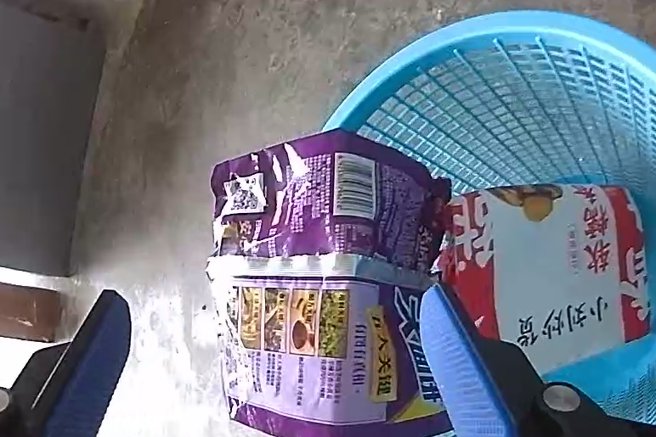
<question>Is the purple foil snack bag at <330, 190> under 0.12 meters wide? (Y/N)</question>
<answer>Y</answer>
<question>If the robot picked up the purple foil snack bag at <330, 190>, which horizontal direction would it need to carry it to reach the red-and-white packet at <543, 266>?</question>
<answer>Right</answer>
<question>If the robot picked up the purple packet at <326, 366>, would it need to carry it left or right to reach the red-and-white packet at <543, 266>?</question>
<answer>Right</answer>
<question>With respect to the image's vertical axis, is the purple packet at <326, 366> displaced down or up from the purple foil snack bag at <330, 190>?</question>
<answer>Down</answer>
